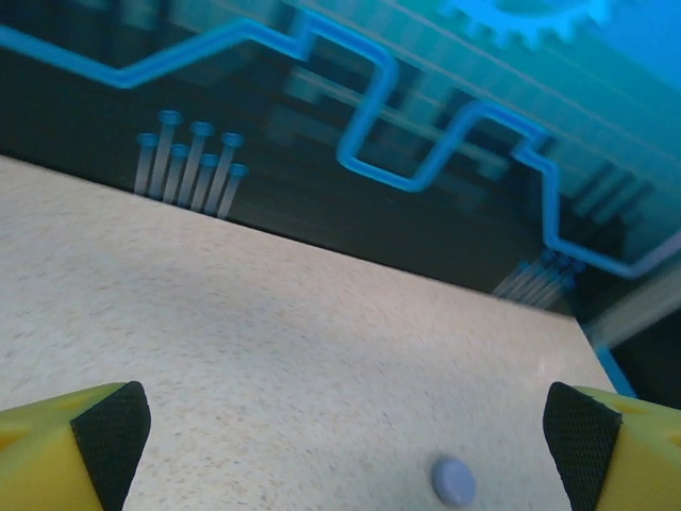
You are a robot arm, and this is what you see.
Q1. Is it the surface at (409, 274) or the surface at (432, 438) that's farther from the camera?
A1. The surface at (409, 274)

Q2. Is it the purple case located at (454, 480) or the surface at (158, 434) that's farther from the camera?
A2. The purple case located at (454, 480)

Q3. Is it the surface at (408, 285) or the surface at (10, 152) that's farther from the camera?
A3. The surface at (408, 285)

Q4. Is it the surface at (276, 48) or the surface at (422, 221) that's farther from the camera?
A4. The surface at (422, 221)

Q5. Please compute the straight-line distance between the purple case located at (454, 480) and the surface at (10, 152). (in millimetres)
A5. 644 millimetres

